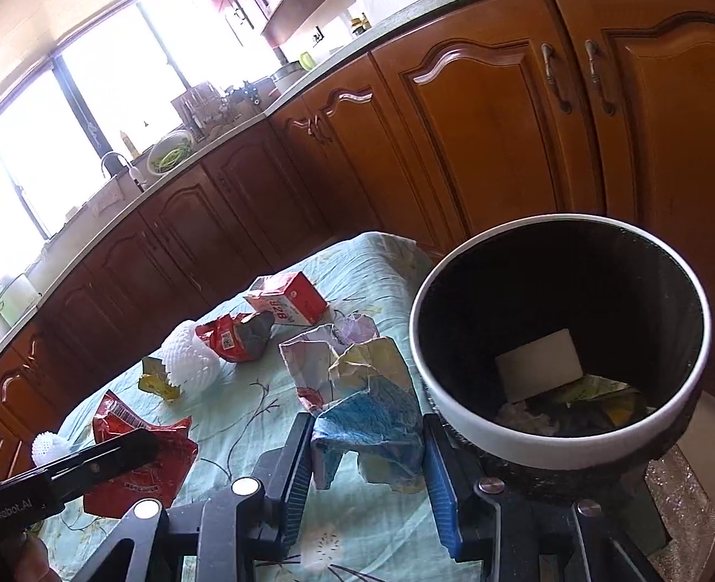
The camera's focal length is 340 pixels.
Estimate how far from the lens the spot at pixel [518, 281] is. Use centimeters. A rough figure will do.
27 centimeters.
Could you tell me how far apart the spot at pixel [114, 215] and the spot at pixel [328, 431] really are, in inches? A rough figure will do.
82 inches.
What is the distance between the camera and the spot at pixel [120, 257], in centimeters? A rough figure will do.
126 centimeters.
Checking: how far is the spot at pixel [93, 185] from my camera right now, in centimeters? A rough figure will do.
158 centimeters.
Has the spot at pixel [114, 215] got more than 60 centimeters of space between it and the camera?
Yes.
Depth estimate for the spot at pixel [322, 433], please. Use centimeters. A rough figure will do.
10 centimeters.
